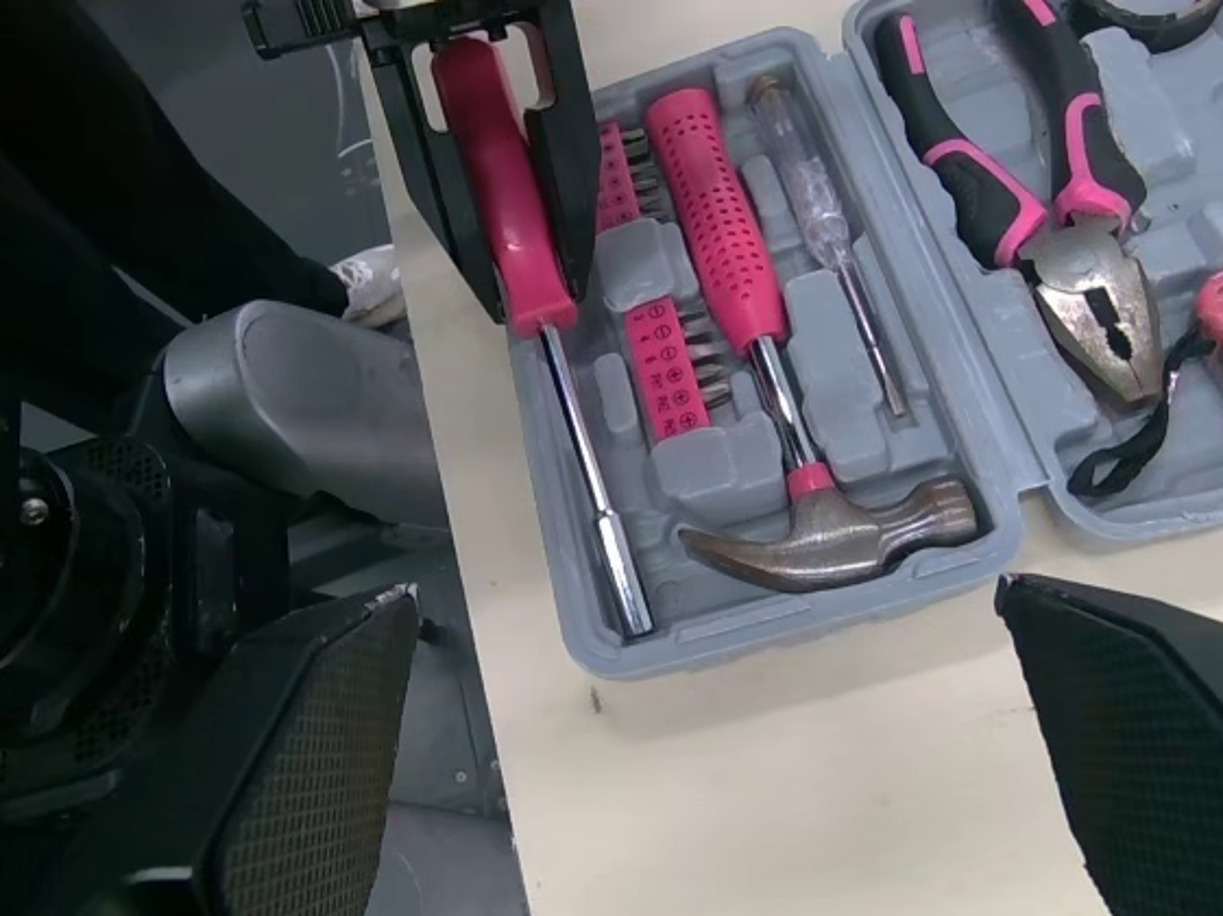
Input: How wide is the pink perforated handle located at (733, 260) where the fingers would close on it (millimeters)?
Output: That'd be about 21 mm.
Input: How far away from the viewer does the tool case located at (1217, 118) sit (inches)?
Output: About 9.7 in from the camera.
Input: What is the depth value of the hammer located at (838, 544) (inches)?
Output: Somewhere near 8.6 in.
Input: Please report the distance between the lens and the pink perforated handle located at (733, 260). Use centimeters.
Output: Roughly 25.5 cm.
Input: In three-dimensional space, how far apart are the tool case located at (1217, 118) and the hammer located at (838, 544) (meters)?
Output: Around 0.171 m.
